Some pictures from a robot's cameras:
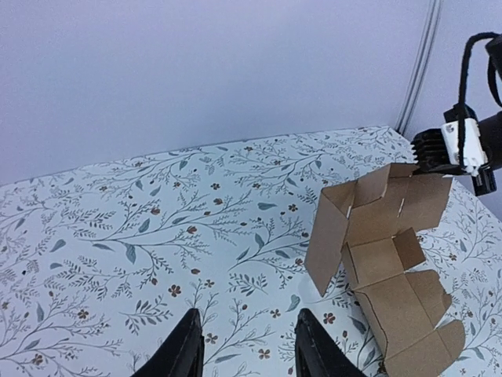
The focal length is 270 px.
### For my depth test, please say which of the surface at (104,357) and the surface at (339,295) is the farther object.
For the surface at (104,357) versus the surface at (339,295), the deeper object is the surface at (339,295).

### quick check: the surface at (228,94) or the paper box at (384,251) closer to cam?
Of the two, the surface at (228,94) and the paper box at (384,251), the one nearest the camera is the paper box at (384,251).

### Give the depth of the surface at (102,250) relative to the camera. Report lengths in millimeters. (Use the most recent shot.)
Seen from the camera, the surface at (102,250) lies at a depth of 347 mm.

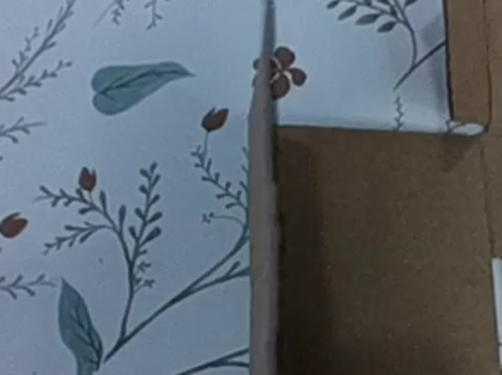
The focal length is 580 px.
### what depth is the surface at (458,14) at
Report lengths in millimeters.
The z-distance from the camera to the surface at (458,14) is 145 mm.

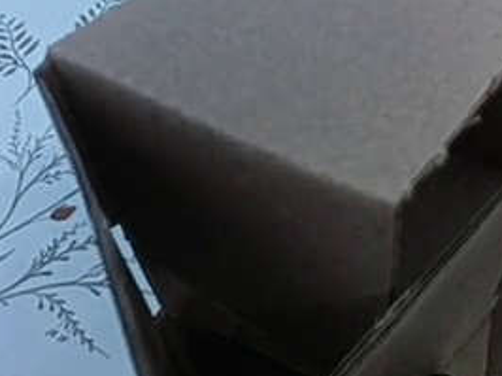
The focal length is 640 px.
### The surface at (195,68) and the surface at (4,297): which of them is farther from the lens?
In this photo, of the surface at (195,68) and the surface at (4,297), the more distant one is the surface at (4,297).

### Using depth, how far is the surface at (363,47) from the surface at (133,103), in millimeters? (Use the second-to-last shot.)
Measured point to point, the surface at (363,47) and the surface at (133,103) are 72 mm apart.

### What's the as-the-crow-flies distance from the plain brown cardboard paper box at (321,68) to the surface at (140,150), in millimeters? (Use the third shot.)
From the plain brown cardboard paper box at (321,68) to the surface at (140,150) it is 26 mm.

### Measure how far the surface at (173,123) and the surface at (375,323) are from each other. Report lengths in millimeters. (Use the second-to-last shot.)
The 3D distance between the surface at (173,123) and the surface at (375,323) comes to 81 mm.

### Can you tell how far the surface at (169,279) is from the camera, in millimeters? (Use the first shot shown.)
The distance between the lens and the surface at (169,279) is 326 mm.

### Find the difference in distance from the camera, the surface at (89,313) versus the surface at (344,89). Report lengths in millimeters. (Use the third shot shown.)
The depth gap between the surface at (344,89) and the farther surface at (89,313) is 105 mm.

